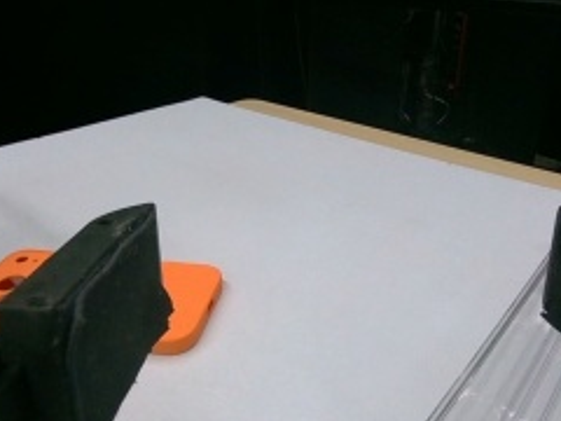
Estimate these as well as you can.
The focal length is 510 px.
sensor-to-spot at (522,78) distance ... 1.72 meters
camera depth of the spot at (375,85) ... 1.75 meters
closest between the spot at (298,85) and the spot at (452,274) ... The spot at (452,274)
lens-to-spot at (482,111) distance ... 1.96 meters
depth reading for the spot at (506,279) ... 0.33 meters
